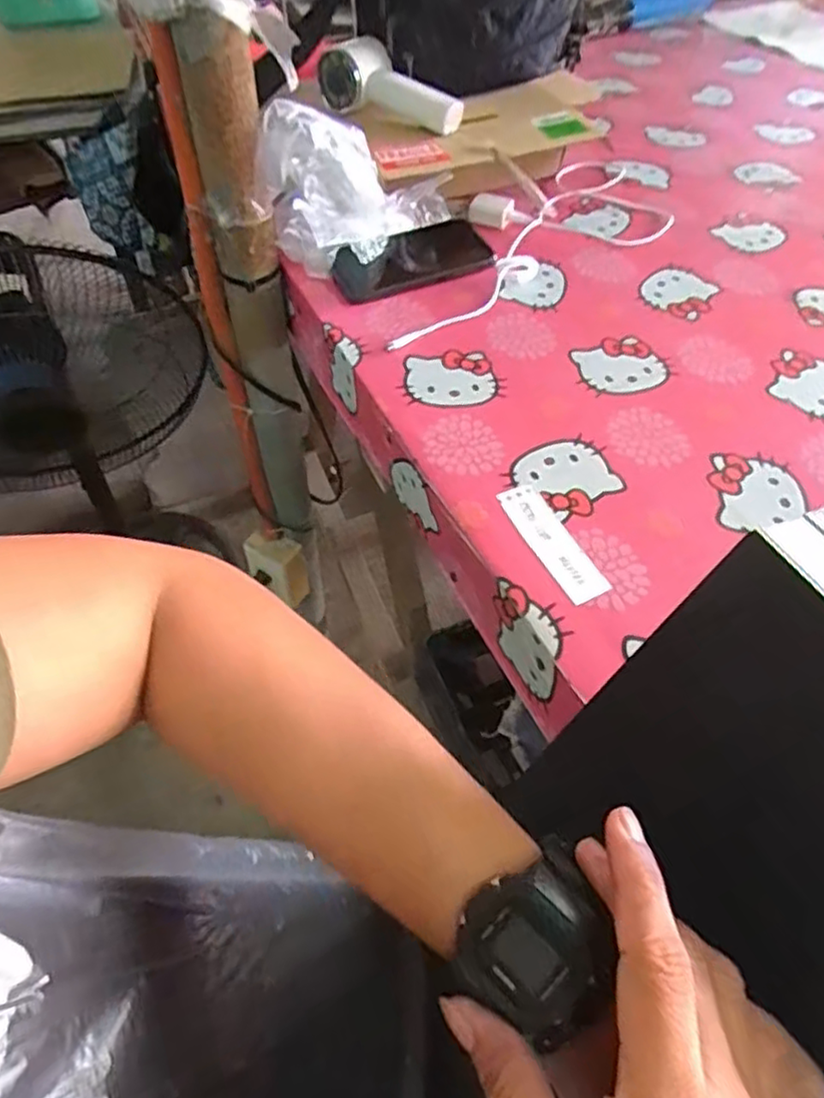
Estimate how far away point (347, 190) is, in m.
0.609
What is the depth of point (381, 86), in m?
0.691
